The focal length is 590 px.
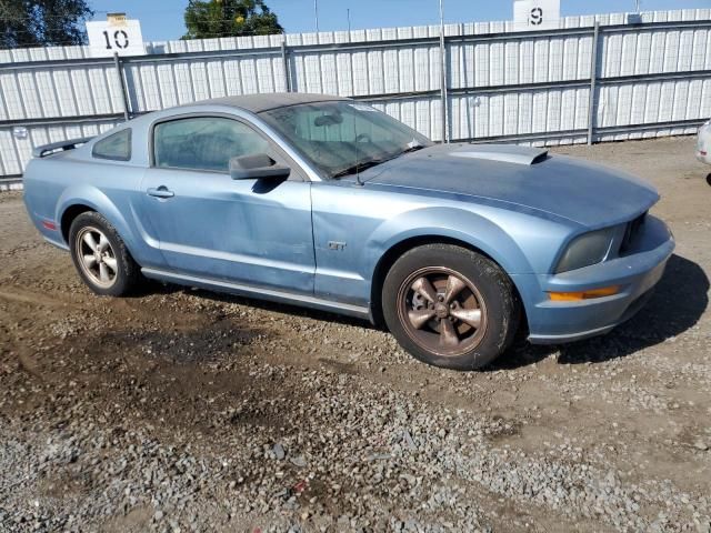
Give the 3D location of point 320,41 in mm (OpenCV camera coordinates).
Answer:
(-613, -3943, 10297)

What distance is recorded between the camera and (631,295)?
3.19 m

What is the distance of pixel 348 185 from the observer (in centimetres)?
354

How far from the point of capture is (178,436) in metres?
3.00

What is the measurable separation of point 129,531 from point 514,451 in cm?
171

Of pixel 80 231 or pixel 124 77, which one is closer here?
pixel 80 231

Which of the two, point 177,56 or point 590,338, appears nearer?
point 590,338

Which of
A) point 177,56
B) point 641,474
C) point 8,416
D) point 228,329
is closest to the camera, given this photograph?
point 641,474

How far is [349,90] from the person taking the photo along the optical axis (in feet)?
34.9

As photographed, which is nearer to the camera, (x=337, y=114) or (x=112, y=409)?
(x=112, y=409)

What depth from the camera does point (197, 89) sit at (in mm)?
10406

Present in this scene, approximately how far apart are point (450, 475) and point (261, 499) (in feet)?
2.73

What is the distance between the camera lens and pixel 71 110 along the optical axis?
405 inches

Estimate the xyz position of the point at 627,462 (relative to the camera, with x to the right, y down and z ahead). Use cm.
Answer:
(120, 87, 260)

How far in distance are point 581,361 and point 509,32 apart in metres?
8.72

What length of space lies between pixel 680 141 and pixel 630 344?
9388mm

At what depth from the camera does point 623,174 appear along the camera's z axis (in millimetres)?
3910

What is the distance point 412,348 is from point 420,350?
52 mm

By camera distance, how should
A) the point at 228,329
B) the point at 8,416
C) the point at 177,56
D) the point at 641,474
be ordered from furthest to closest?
the point at 177,56, the point at 228,329, the point at 8,416, the point at 641,474

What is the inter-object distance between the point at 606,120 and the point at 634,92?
72cm

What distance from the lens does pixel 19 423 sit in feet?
10.6

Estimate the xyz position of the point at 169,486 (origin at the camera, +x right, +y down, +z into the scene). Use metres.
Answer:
(-0.83, 0.99, 2.62)

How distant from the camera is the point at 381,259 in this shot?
3.45m
